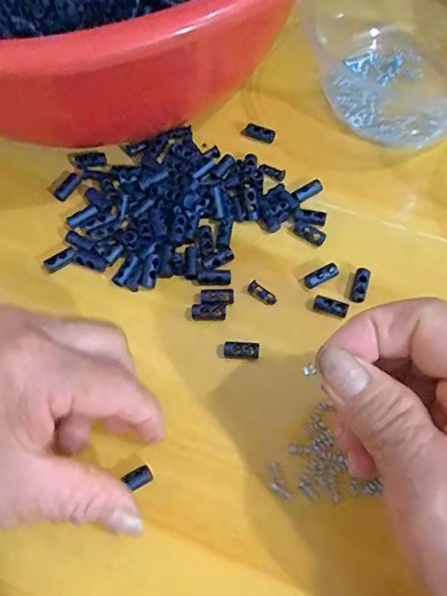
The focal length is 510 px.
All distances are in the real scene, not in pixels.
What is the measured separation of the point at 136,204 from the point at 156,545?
18.1 cm

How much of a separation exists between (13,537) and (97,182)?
199 millimetres

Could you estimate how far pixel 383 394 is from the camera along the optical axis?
0.571ft

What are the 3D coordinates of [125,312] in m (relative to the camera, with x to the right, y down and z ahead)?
(-0.053, 0.008, 0.279)

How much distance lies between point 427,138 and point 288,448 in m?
0.213

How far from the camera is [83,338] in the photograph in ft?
0.681

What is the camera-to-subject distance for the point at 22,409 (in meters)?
0.174

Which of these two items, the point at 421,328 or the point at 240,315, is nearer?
the point at 421,328

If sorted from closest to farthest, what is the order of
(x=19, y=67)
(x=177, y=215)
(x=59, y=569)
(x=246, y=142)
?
(x=19, y=67) → (x=59, y=569) → (x=177, y=215) → (x=246, y=142)

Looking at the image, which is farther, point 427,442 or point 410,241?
point 410,241

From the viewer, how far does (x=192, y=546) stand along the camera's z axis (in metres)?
0.230

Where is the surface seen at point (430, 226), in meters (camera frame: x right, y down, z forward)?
(0.120, -0.041, 0.299)

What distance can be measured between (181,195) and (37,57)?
0.363 feet

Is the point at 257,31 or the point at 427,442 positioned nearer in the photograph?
the point at 427,442

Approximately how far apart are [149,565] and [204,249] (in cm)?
16.1

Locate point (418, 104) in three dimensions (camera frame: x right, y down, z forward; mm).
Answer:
(124, -123, 328)

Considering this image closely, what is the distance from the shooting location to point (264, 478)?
239 mm

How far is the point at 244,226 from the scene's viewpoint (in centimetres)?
29.6

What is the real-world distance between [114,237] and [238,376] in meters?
0.107

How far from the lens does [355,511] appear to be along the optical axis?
0.749 feet

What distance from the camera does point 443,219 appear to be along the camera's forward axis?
0.302 m

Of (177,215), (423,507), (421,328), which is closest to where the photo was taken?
(423,507)

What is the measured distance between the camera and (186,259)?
0.286 metres
